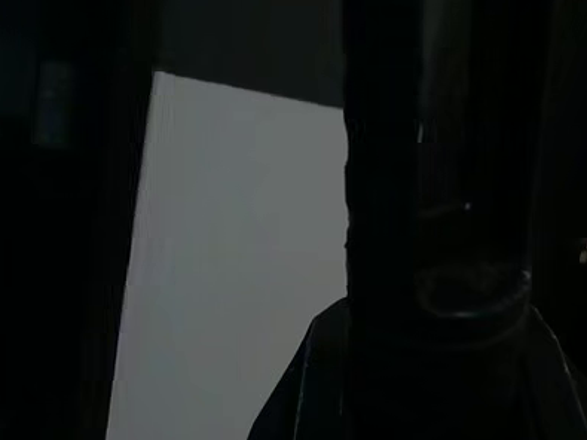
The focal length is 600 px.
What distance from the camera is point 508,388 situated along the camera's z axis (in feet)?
0.227

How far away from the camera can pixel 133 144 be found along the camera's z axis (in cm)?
53.0

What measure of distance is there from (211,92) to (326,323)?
48.4 cm

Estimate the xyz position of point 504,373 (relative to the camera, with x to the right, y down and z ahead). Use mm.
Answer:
(25, 18, 68)

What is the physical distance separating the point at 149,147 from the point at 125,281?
12.1 cm

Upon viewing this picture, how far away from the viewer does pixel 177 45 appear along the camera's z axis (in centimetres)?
51.8

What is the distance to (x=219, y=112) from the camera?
1.805 feet

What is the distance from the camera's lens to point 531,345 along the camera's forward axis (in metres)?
0.073

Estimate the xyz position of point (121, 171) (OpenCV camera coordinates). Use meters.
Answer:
(-0.146, -0.041, 0.535)

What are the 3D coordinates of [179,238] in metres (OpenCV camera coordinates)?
(-0.103, 0.017, 0.567)

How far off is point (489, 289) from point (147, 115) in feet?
1.623

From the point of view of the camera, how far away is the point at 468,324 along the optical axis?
0.210 feet

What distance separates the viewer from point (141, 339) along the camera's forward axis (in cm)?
57.1

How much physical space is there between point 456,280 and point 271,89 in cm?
51.4

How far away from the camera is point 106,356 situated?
0.557m

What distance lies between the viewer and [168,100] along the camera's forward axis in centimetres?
53.1
